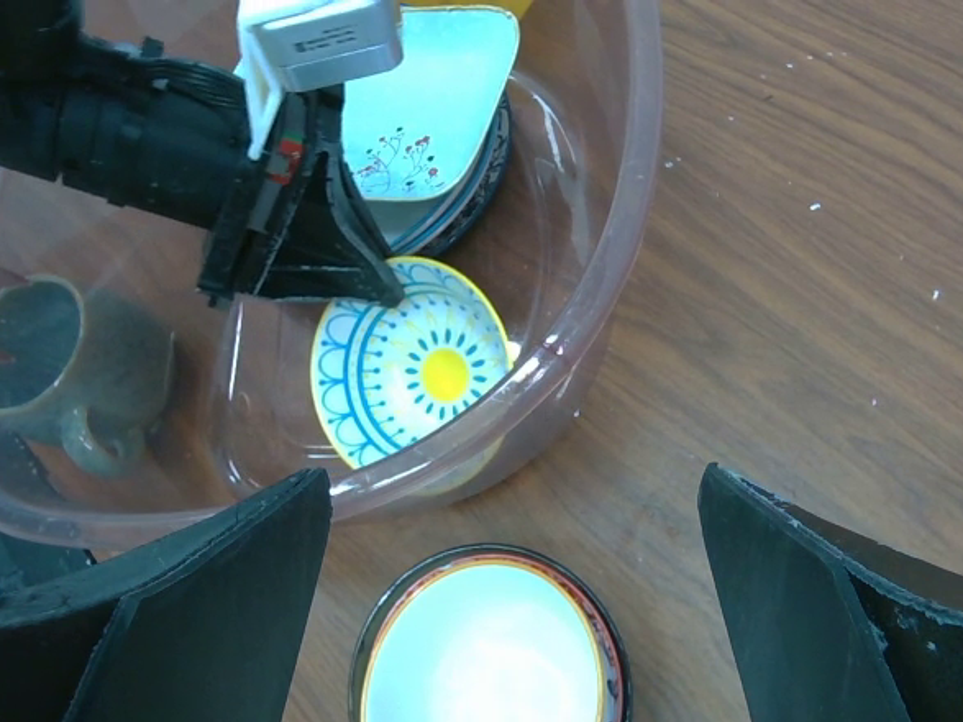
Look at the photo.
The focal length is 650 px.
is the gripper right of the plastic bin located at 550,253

no

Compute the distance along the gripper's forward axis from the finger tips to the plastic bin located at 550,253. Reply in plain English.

In the gripper's forward direction, the gap from the tips to the plastic bin located at 550,253 measures 26.2 centimeters.

